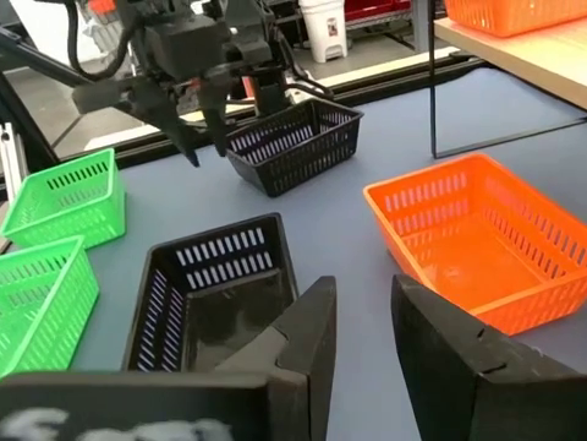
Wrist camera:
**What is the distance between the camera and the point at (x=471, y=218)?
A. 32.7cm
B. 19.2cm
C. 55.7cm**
A

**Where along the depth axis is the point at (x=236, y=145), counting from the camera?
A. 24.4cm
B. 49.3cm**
B

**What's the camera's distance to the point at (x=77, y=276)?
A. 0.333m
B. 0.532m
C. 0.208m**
A

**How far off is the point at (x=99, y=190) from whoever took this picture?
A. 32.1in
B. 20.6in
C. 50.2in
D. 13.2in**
B

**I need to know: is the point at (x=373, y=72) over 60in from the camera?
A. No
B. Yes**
A

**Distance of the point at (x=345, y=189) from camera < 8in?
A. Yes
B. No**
B

